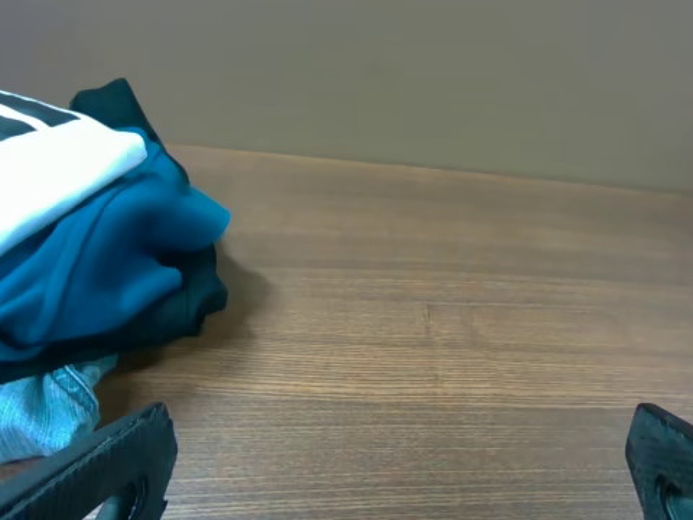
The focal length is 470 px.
> How far forward along the gripper's pointing direction does the white cloth @ (36,156) sit relative to the gripper's fingertips (inches)? No need to be exact.
7
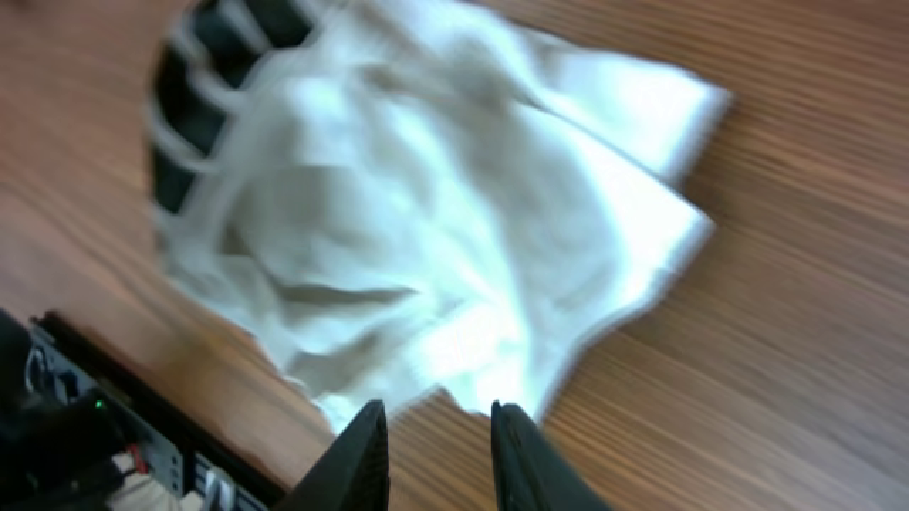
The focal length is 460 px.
> How far forward along the gripper's pointing direction does the white cloth @ (436,222) sit relative to the gripper's fingertips (inches)? No need to be exact.
4
